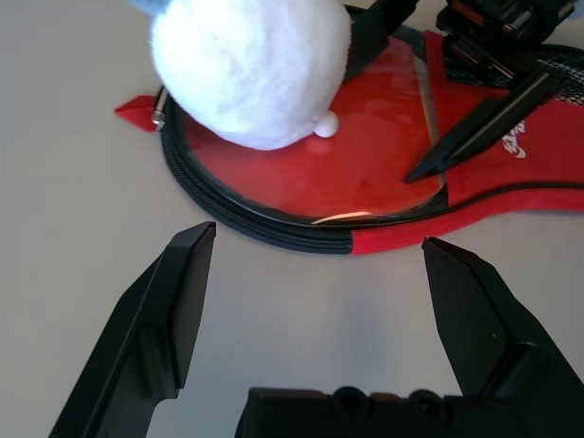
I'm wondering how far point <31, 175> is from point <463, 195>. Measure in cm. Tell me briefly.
They're about 24.6 centimeters apart.
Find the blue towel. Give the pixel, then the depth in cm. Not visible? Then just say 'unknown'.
unknown
